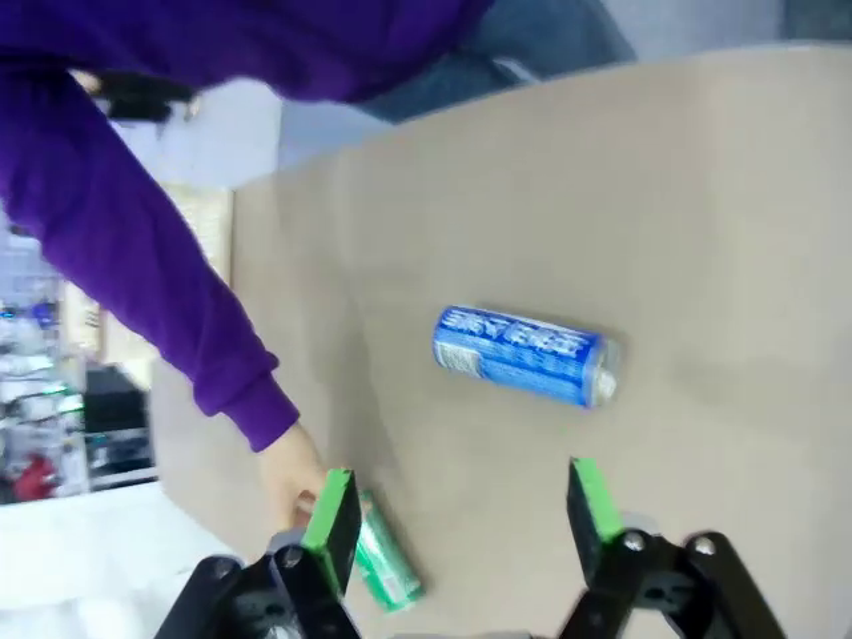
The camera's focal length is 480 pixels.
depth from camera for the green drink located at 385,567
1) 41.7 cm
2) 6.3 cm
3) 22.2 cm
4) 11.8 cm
1
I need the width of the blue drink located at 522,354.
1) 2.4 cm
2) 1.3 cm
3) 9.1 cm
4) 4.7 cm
4
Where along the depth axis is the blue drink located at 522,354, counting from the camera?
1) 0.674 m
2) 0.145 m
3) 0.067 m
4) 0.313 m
4
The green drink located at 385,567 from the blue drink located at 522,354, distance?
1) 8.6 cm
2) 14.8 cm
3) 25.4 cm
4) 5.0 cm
3
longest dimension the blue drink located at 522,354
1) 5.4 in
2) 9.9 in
1
